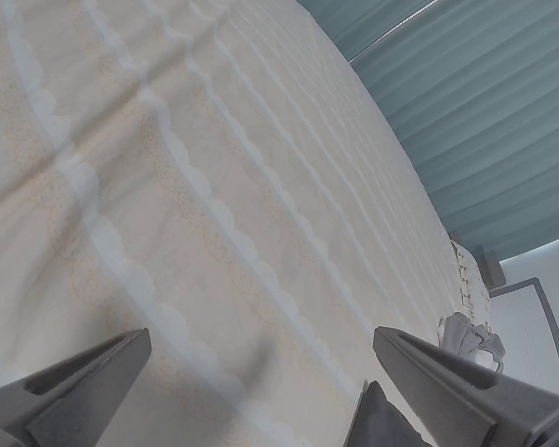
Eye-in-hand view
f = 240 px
The surface at (176, 200) closer than 330 millimeters to the lens?
Yep
I'd like the distance from the camera to the surface at (168, 154). Answer in a sentence.
The z-distance from the camera to the surface at (168, 154) is 153 millimeters.
how far away is the surface at (304, 321) from the camera in this shot
Answer in a sentence.
Seen from the camera, the surface at (304, 321) lies at a depth of 194 millimeters.
Tell me how far into the scene the surface at (337, 22) sits, measured from the camera. Answer in a sentence.
From where the picture was taken, the surface at (337, 22) is about 1221 millimeters away.
What's the distance from my viewpoint to the surface at (240, 299)? Answer in a sentence.
The z-distance from the camera to the surface at (240, 299) is 158 millimeters.
distance from camera to the surface at (449, 208)? Answer in a sentence.
Looking through the camera, the surface at (449, 208) is about 1481 millimeters away.
